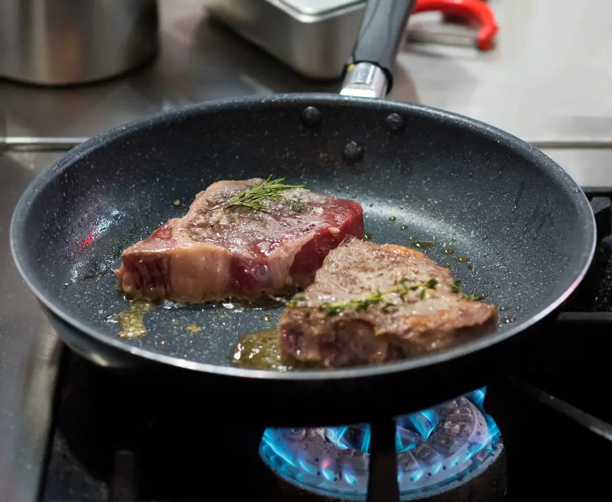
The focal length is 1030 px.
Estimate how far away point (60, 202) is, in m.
0.529
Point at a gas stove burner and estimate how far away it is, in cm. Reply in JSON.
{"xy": [417, 451], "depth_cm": 46.9}
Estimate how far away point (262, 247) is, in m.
0.520
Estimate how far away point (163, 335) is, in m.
0.499
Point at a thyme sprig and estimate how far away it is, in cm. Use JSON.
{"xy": [380, 297], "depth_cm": 46.7}
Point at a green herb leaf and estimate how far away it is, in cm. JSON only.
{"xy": [261, 194], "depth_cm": 55.0}
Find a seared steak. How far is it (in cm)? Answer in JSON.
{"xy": [237, 246], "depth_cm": 51.9}
